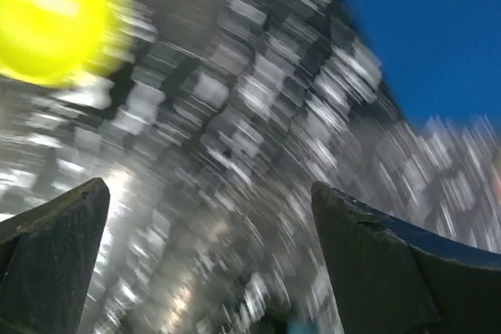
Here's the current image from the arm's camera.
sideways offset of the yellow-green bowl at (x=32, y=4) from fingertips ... 0.148m to the left
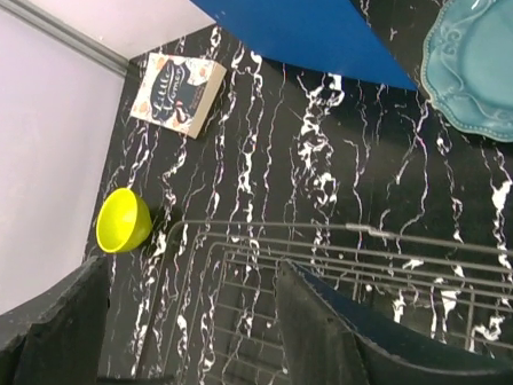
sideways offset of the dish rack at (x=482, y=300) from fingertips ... 0.268m to the right
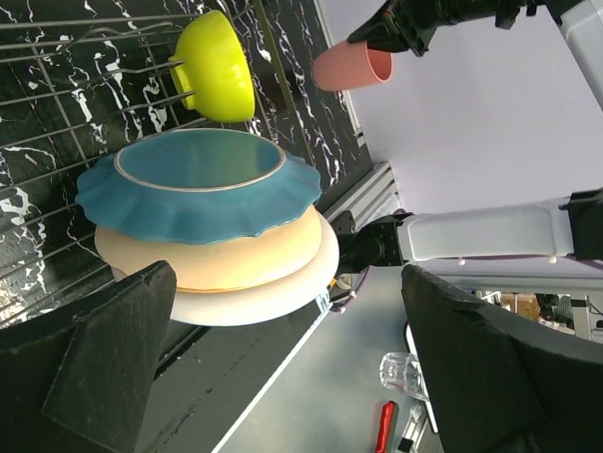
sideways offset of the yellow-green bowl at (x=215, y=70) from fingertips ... 0.073m to the left
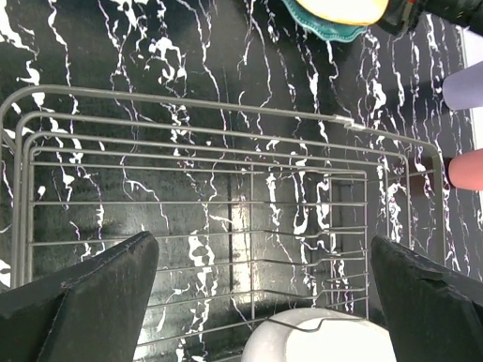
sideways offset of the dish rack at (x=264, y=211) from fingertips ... 0.007m to the left
